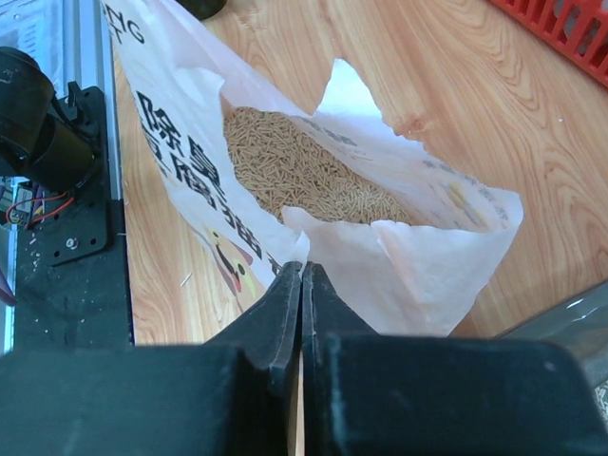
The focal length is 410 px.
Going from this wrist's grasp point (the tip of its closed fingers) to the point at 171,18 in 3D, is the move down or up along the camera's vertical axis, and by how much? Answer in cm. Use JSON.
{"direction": "up", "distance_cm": 8.0}

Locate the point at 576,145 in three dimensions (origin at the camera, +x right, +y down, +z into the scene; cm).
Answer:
(21.6, -6.5, 32.2)

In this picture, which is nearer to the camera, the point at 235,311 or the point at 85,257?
the point at 235,311

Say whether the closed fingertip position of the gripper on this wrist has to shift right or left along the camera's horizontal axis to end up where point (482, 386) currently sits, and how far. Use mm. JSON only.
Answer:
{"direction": "right", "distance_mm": 21}

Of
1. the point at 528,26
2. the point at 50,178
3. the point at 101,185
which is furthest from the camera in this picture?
the point at 101,185

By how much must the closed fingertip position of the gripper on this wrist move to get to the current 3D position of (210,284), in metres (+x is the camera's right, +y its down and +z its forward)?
(-0.074, 0.032, 0.203)

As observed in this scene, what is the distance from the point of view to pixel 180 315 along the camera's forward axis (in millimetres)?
350

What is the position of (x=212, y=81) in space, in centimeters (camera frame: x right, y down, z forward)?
(-2.8, -4.4, 12.3)

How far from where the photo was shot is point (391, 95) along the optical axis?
37.4 centimetres

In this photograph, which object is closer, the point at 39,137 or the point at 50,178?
the point at 39,137

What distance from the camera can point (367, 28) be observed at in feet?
1.33

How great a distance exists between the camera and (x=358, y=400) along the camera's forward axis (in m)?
0.03

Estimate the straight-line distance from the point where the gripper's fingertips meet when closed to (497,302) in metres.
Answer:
0.21

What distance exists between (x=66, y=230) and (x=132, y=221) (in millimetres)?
67

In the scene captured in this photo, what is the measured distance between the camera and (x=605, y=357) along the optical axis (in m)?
0.18

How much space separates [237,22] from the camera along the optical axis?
0.45 m

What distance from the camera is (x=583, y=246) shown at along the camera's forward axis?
11.69 inches

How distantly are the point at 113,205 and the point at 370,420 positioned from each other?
1.375 ft

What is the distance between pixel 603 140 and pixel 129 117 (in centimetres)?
44.4

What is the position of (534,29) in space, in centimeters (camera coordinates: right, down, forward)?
(19.5, -16.8, 34.3)

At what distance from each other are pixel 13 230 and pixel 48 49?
24.2cm

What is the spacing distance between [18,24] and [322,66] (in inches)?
17.08

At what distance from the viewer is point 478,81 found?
35.9 cm

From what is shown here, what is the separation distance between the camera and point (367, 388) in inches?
1.27

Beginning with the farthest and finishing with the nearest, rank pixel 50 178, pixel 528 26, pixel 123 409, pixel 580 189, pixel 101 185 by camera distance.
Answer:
1. pixel 101 185
2. pixel 50 178
3. pixel 528 26
4. pixel 580 189
5. pixel 123 409

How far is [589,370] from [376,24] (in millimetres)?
353

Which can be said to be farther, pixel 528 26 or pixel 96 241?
pixel 96 241
